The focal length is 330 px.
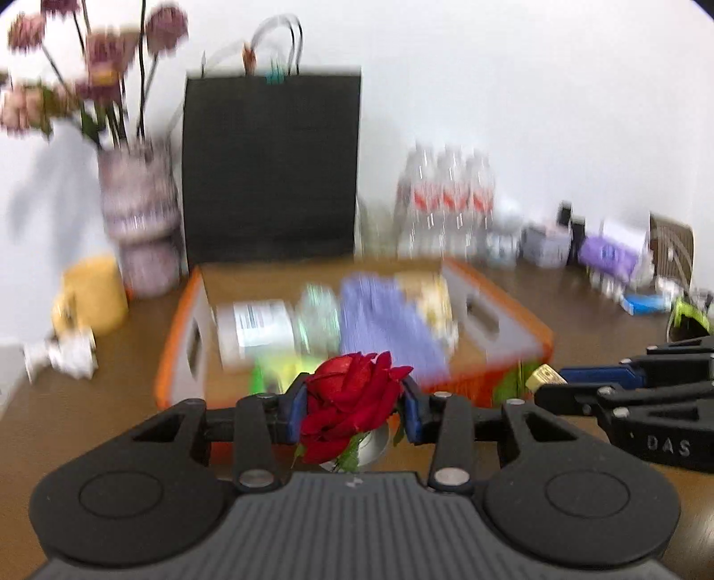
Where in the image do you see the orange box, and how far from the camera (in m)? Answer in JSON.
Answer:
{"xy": [179, 339], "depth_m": 0.253}

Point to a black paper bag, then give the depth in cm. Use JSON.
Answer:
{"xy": [272, 170], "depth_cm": 43.1}

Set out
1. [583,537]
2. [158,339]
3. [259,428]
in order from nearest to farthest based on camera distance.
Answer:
[583,537] < [259,428] < [158,339]

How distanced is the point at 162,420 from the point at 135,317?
414mm

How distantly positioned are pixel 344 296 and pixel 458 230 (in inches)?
14.68

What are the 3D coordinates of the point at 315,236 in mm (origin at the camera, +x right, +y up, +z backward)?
(-61, 94, -489)

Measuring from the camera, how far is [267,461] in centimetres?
6.5

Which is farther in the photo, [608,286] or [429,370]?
[608,286]

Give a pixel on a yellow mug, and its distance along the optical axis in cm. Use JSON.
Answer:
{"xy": [96, 295], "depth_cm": 34.3}

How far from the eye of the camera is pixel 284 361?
30.1 centimetres

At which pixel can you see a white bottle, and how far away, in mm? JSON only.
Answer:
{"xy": [259, 330], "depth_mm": 320}

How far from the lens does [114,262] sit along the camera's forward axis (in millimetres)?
389

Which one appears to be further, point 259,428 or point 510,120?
point 510,120

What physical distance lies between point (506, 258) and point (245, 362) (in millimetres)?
581

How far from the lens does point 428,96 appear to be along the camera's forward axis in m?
0.533

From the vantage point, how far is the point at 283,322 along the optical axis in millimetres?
335

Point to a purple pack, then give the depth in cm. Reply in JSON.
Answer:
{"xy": [384, 326], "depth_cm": 32.4}

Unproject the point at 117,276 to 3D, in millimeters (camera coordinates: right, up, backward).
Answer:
(-336, 32, -380)

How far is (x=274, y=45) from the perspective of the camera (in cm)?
43.0

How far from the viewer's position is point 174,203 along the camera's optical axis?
0.445m

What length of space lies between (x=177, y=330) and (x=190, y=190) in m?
0.246

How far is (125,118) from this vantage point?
12.62 inches
